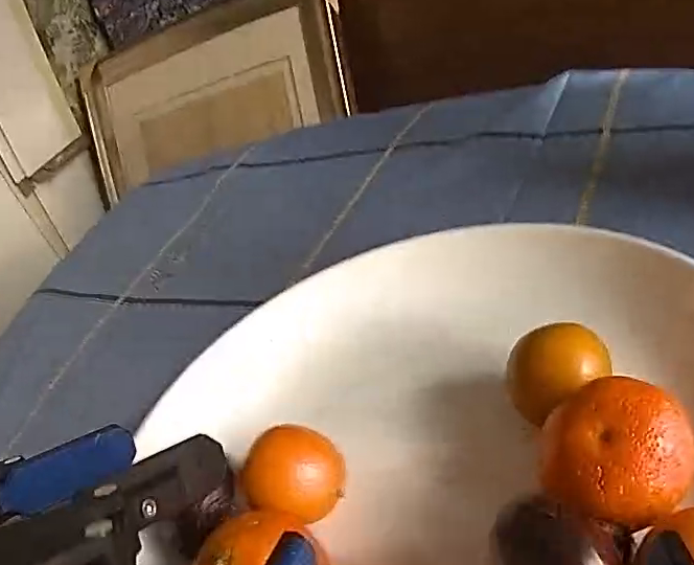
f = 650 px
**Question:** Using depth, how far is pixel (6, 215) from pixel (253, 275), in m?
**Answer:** Roughly 1.141 m.

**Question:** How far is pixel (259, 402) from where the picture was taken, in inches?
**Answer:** I'd estimate 11.1 in.

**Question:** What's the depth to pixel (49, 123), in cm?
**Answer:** Roughly 136.6 cm from the viewpoint.

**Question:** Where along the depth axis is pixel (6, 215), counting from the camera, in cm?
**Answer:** Depth: 128.9 cm.

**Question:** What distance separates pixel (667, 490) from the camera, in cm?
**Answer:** The depth is 15.2 cm.

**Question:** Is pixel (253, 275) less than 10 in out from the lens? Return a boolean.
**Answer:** False

